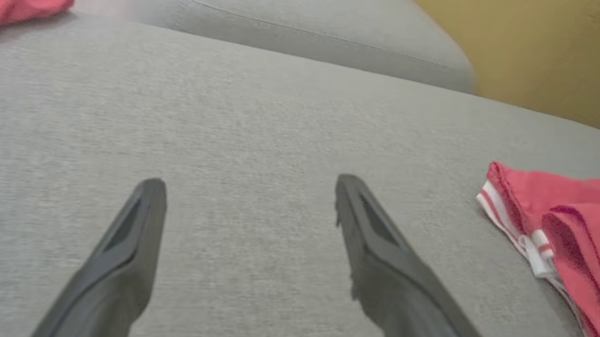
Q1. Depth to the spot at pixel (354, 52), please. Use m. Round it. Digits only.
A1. 0.66

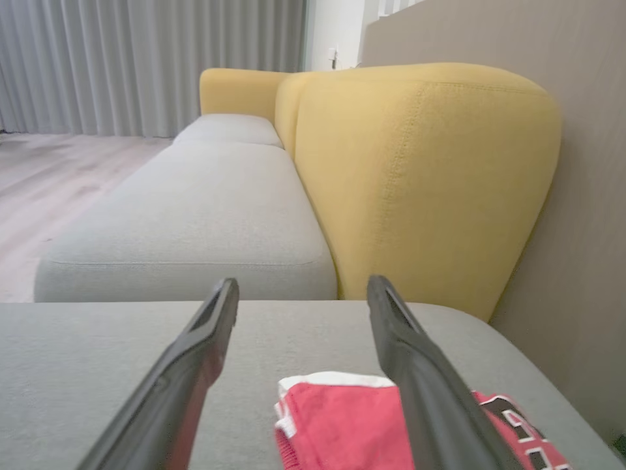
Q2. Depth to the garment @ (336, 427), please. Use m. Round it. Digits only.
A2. 0.19

